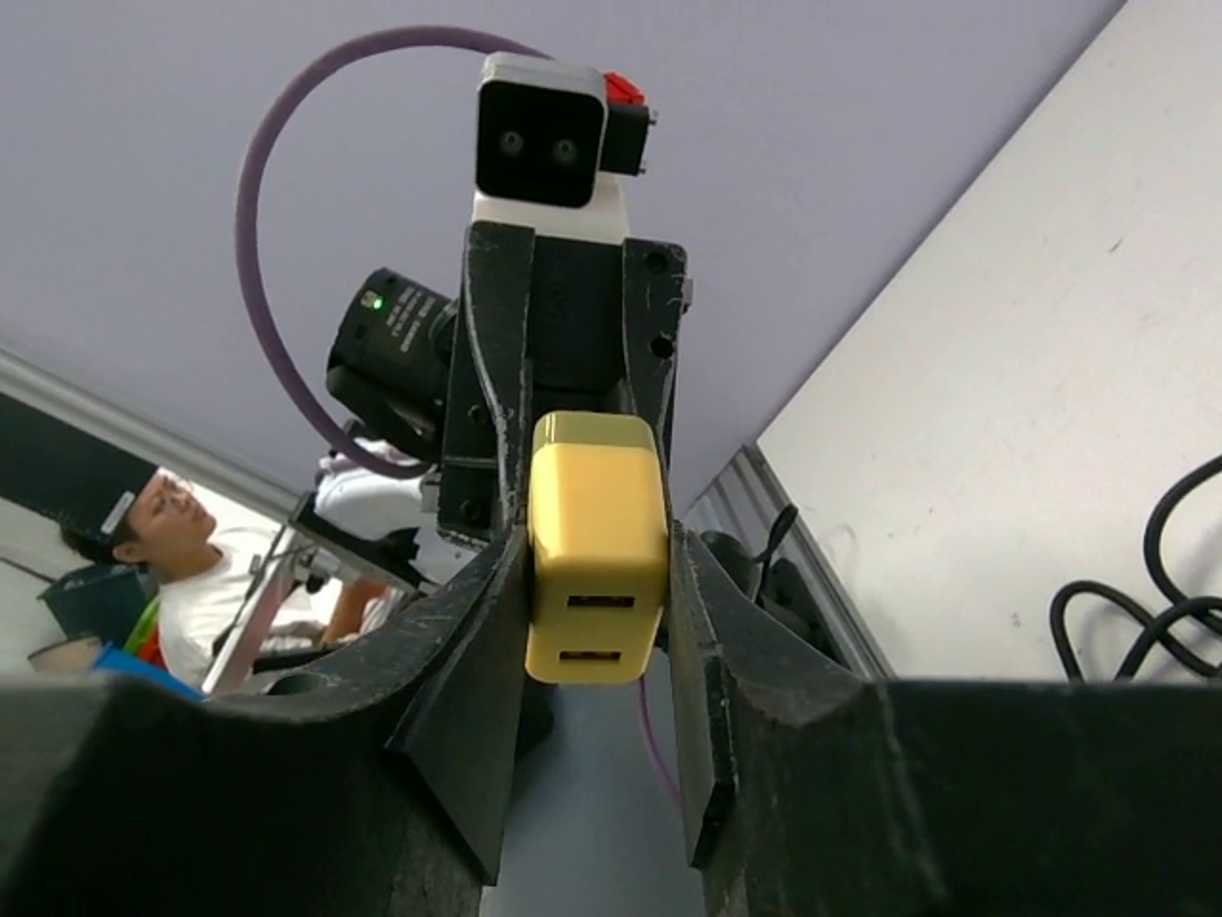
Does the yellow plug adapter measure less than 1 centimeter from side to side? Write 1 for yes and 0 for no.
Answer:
0
